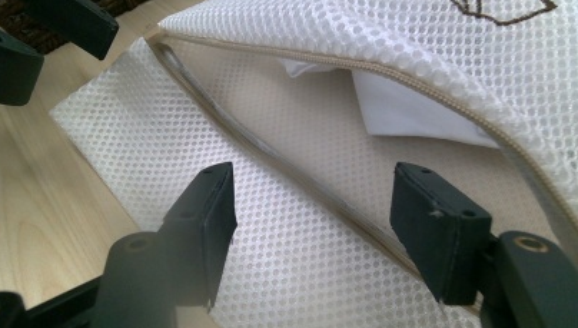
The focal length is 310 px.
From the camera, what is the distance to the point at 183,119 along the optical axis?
0.18 meters

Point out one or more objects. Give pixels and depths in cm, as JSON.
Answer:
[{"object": "folded white cloth", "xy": [414, 108], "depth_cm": 14.6}]

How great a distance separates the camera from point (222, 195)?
0.273ft

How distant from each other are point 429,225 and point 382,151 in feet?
0.29

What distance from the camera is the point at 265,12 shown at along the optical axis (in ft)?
0.40

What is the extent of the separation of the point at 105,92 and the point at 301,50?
12.5cm

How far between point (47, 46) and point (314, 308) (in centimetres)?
27.1

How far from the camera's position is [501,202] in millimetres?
142

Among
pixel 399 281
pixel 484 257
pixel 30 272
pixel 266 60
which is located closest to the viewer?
pixel 484 257

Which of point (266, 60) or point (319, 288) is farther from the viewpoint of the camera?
point (266, 60)

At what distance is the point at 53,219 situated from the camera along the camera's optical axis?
0.17 metres

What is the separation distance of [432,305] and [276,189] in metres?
0.08

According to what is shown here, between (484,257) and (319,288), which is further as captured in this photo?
(319,288)

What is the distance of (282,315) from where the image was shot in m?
0.13

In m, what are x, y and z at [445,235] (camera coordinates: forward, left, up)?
(0.069, -0.035, -0.016)

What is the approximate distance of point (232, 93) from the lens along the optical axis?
7.56 inches

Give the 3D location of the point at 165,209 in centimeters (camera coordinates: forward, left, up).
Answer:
(15.9, 6.4, -2.4)

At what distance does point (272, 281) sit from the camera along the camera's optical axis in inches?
5.38
